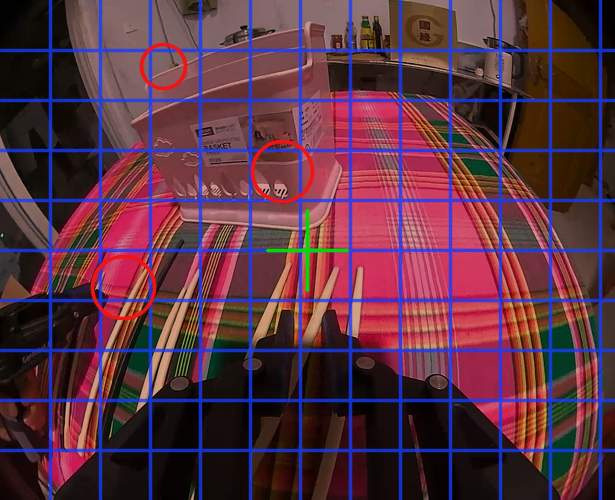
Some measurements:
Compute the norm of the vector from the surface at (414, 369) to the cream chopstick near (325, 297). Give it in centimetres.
6.5 cm
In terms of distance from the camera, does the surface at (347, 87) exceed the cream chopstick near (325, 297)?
Yes
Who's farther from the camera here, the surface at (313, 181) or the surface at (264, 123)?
The surface at (313, 181)
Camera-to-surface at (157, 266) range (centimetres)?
17.4 cm
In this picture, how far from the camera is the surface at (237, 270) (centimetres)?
15.9 cm
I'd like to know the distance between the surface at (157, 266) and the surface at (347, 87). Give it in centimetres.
136.4 cm
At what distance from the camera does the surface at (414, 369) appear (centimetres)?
10.2 cm
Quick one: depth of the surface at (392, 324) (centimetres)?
11.9 cm
